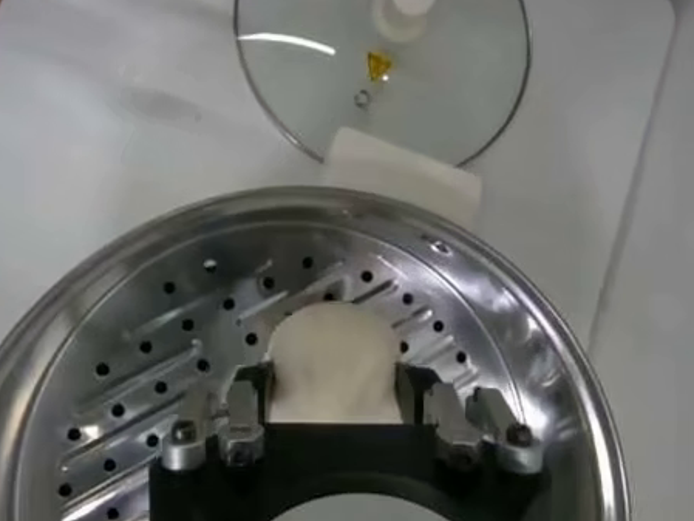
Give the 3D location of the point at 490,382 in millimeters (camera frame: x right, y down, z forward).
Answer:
(84, 72, 305)

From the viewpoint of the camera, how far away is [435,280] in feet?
0.96

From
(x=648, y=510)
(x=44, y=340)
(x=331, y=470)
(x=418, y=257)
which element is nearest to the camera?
(x=331, y=470)

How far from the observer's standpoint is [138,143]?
418mm

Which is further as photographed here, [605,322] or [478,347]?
[605,322]

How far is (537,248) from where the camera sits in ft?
1.64

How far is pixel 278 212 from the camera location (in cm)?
22.4

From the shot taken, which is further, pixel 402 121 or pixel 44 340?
pixel 402 121

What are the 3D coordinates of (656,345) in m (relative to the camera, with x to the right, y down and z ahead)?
(0.255, 0.070, 0.438)

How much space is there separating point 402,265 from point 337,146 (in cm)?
8.2

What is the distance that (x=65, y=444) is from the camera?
0.819 feet

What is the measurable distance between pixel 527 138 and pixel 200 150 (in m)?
0.32

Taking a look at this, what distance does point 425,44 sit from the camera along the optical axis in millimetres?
489

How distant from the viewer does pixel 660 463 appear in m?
0.41

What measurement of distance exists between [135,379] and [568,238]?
1.379 feet

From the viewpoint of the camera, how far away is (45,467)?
24.5 centimetres

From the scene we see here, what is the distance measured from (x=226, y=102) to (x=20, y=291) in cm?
23.2

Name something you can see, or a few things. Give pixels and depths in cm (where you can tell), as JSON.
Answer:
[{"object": "steamed baozi", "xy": [331, 367]}, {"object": "perforated tray", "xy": [150, 387], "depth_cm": 26.2}]
